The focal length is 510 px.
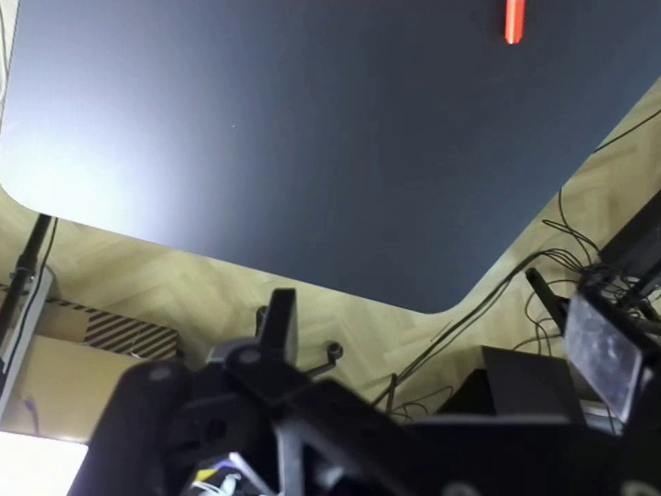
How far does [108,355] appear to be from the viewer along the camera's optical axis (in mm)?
1556

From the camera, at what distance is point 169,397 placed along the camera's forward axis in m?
0.101

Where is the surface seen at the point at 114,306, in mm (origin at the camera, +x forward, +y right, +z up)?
(1808, -765, -207)

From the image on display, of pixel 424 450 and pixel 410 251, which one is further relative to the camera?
pixel 410 251

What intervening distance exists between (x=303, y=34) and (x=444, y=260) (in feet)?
1.363

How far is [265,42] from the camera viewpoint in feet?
1.779

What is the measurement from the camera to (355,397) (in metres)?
0.094

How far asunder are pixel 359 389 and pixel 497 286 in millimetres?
840

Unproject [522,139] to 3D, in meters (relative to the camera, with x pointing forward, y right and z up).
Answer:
(0.675, 0.259, 0.146)

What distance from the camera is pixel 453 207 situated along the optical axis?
732 millimetres

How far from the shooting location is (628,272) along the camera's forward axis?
1.964 meters

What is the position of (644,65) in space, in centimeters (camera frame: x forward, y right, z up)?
(63.2, 39.7, 23.1)

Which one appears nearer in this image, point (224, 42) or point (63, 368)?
point (224, 42)

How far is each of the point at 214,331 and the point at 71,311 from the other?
0.500 meters

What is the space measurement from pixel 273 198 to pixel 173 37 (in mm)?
229

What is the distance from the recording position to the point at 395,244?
29.92 inches

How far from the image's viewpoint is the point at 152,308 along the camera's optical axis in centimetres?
184.3

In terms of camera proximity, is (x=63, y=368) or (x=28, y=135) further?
(x=63, y=368)

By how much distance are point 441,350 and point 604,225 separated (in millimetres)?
865

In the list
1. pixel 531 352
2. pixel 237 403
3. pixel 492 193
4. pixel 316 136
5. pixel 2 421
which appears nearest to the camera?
pixel 237 403

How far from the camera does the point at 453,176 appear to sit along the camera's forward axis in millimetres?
697

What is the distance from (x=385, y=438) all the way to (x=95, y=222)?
0.654 metres

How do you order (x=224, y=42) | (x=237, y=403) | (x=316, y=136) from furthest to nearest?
(x=316, y=136)
(x=224, y=42)
(x=237, y=403)
